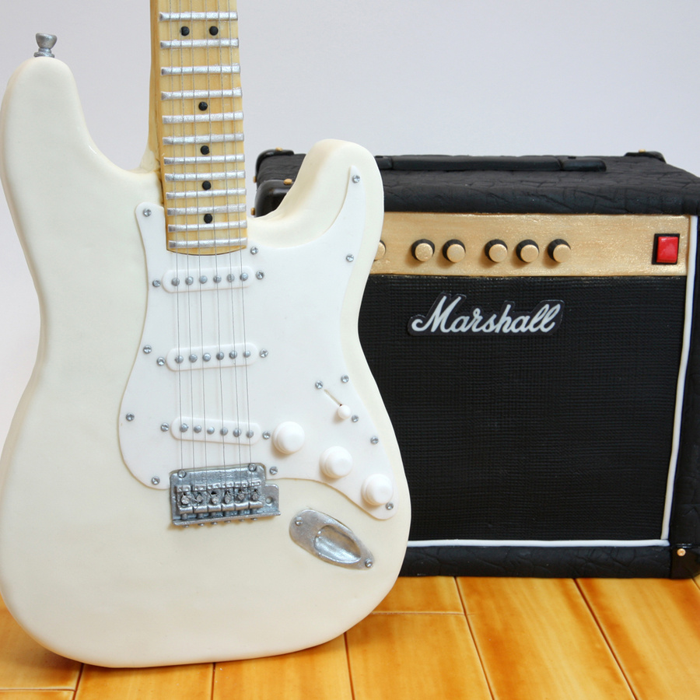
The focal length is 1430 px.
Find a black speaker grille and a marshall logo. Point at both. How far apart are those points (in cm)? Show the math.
Black speaker grille: at (532, 406), depth: about 80.9 cm
Marshall logo: at (486, 320), depth: about 79.2 cm
Gap across the image: about 5.6 cm
Depth gap = 80.9 - 79.2 = 1.7 cm
Distance = sqrt(gap across the image^2 + depth gap^2) = sqrt(5.6^2 + 1.7^2) = 5.9 cm
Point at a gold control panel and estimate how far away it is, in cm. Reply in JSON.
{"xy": [533, 244], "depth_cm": 77.8}
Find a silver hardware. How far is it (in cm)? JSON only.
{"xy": [222, 495], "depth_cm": 72.8}
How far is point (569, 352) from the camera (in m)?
0.802
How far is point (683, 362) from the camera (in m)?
0.806
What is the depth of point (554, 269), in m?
0.787
